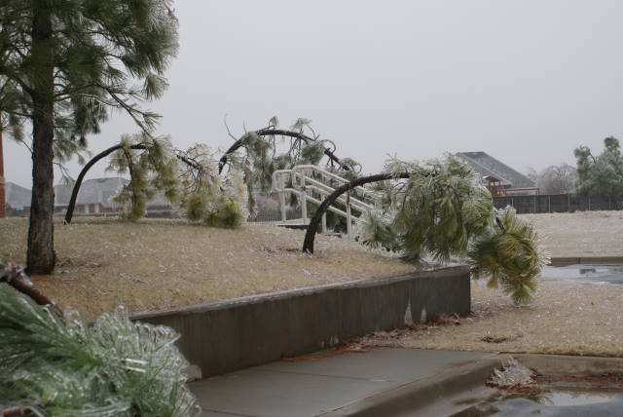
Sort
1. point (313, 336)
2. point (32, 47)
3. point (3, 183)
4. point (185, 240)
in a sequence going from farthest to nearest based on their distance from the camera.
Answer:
point (3, 183) > point (185, 240) > point (313, 336) > point (32, 47)

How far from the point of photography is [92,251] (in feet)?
27.2

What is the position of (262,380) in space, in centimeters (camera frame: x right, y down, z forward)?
(-42, 146, 626)

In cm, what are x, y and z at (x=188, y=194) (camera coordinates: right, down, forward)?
(-178, -20, 1065)

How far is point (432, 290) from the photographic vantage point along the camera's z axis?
31.0 ft

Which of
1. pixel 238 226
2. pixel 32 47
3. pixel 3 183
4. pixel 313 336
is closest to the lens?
pixel 32 47

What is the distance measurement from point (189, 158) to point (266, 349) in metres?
3.96

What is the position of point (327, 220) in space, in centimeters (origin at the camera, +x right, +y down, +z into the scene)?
(32, 24, 1470)

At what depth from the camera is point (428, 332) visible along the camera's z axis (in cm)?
855

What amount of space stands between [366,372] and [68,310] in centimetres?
409

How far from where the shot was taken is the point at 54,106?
7.66 m

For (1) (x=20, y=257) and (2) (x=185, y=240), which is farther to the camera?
(2) (x=185, y=240)

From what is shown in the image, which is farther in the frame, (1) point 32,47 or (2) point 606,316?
(2) point 606,316

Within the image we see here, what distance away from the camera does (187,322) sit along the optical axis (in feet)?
20.6

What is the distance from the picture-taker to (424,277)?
368 inches

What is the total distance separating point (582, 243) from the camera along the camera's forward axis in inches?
1014

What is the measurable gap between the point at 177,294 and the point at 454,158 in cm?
446

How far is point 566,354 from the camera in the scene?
6883 mm

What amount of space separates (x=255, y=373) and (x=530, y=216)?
94.1ft

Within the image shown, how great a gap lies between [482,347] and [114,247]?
167 inches

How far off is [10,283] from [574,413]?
4.33 meters

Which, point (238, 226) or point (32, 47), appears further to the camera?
point (238, 226)

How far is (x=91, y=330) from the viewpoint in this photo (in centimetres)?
279
